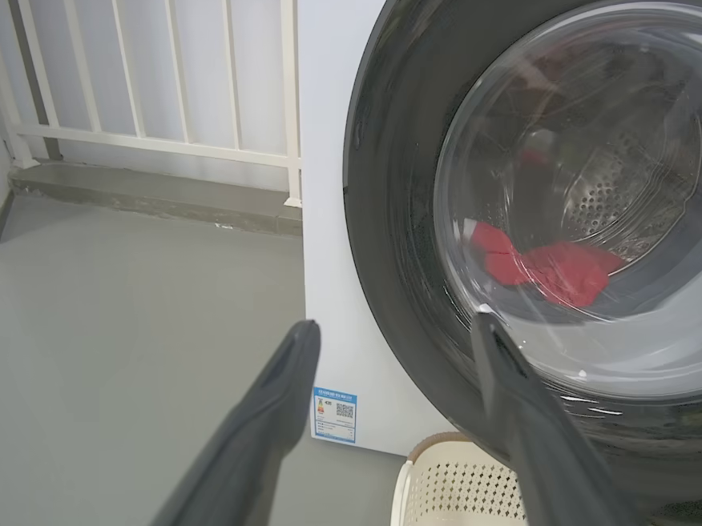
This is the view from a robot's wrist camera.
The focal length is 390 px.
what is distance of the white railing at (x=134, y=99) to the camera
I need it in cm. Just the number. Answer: 115.9
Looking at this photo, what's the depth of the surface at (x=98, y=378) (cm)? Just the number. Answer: 71.8
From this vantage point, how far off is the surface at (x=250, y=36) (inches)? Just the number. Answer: 39.3
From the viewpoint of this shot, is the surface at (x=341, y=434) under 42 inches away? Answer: yes
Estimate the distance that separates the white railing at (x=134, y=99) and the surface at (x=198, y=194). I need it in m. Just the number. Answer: 0.303
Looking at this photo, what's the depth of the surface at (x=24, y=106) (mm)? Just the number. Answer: 1272
